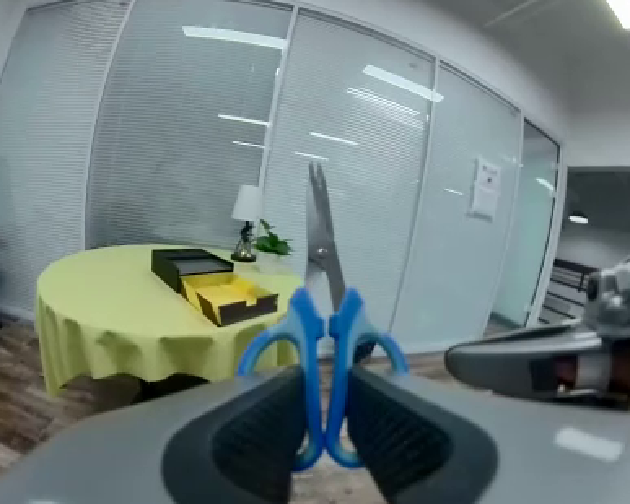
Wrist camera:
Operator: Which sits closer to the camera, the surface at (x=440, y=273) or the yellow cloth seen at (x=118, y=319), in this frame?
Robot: the yellow cloth seen at (x=118, y=319)
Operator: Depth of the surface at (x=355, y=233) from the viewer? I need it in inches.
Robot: about 63.3 inches
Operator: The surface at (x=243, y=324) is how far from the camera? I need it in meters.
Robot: about 0.580 meters
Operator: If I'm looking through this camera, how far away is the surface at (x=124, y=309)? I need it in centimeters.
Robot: about 51.0 centimeters
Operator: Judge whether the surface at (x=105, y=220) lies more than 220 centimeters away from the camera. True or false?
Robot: false
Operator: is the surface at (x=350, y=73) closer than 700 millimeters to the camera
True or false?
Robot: false
